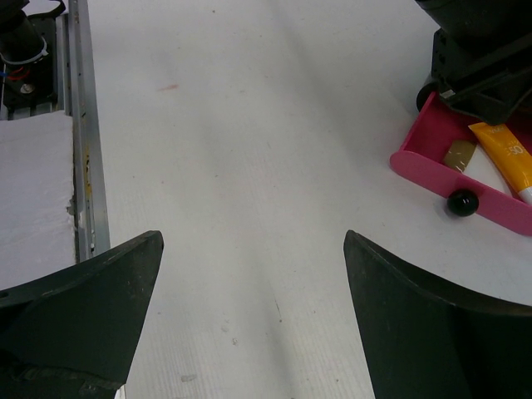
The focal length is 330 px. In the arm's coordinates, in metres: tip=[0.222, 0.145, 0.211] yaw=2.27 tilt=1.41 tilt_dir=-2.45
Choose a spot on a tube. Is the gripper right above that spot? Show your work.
Tube: at (509, 162)
Spot straight below the gripper: (257, 320)
Offset right in the image: about 0.265 m
Offset up in the image: about 0.148 m
Image right, in the arm's axes = (cos(yaw), sin(yaw)) = (cos(2.27), sin(2.27)) = (-0.644, 0.765)
Image up, in the arm's axes = (-sin(yaw), cos(yaw)) = (-0.765, -0.644)
Move = offset right * image right + offset up * image up = 0.265 * (-0.644, 0.765) + 0.148 * (-0.765, -0.644) = (-0.284, 0.107) m
Target = tip + move = (0.222, 0.145) + (-0.284, 0.107) = (-0.062, 0.252) m
Distance to move = sqrt((-0.284)^2 + 0.107^2) = 0.303 m
Lined up (within 0.02 m)? 0.303 >= 0.02, so no
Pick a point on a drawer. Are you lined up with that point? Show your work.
Drawer: at (432, 166)
Spot straight below the gripper: (257, 320)
Offset right in the image: about 0.187 m
Offset up in the image: about 0.150 m
Image right, in the arm's axes = (cos(yaw), sin(yaw)) = (cos(2.27), sin(2.27)) = (-0.644, 0.765)
Image up, in the arm's axes = (-sin(yaw), cos(yaw)) = (-0.765, -0.644)
Move = offset right * image right + offset up * image up = 0.187 * (-0.644, 0.765) + 0.150 * (-0.765, -0.644) = (-0.235, 0.046) m
Target = tip + move = (0.222, 0.145) + (-0.235, 0.046) = (-0.013, 0.191) m
Distance to move = sqrt((-0.235)^2 + 0.046^2) = 0.239 m
Lined up (within 0.02 m)? 0.239 >= 0.02, so no
